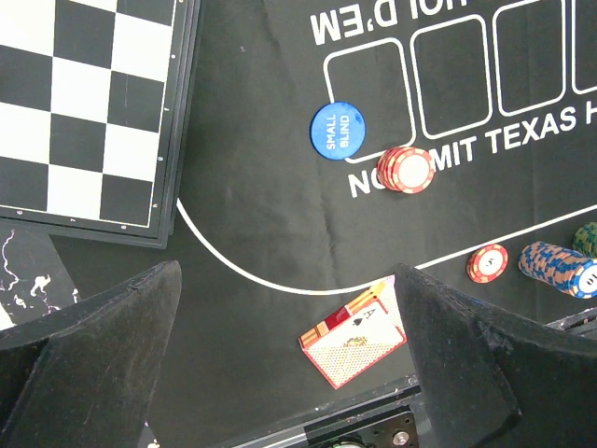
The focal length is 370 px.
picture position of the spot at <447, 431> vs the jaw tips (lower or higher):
lower
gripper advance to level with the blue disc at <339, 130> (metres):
0.186
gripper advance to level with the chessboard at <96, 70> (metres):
0.154
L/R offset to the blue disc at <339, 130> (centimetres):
right by 4.3
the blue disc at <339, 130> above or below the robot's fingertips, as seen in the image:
above
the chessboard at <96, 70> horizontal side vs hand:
left
